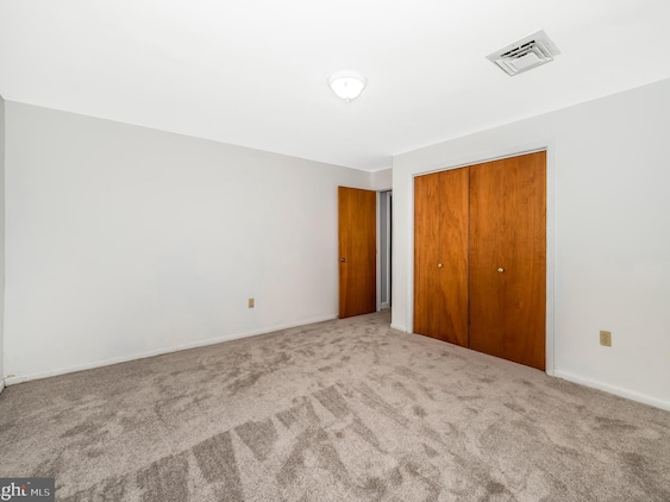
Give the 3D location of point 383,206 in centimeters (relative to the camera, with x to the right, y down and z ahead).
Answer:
(87, -78, 510)

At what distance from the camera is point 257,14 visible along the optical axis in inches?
59.0

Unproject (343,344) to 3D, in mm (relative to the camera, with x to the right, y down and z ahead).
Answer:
(110, 1060, 3358)

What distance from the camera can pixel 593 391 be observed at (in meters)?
2.18

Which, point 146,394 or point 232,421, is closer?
point 232,421

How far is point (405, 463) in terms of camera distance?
1.54 metres

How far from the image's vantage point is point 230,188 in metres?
3.59

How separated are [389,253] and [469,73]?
348 centimetres

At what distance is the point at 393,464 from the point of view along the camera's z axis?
154 cm

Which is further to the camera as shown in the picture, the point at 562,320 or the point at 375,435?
the point at 562,320

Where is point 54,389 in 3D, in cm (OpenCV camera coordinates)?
(-220, 109, 249)

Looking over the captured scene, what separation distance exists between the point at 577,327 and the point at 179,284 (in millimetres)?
3841

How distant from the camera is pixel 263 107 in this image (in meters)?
2.56

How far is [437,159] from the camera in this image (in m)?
3.37

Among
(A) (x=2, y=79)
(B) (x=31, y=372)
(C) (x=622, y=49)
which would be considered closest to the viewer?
(C) (x=622, y=49)

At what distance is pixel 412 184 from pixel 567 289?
6.61 feet

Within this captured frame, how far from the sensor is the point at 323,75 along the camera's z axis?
6.60ft

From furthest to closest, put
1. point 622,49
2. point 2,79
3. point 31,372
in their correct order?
point 31,372 > point 2,79 > point 622,49

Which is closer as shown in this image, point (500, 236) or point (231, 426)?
point (231, 426)

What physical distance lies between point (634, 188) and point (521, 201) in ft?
2.58

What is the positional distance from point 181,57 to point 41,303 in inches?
94.3

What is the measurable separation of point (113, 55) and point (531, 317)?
3.75 metres

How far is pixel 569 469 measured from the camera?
145 centimetres
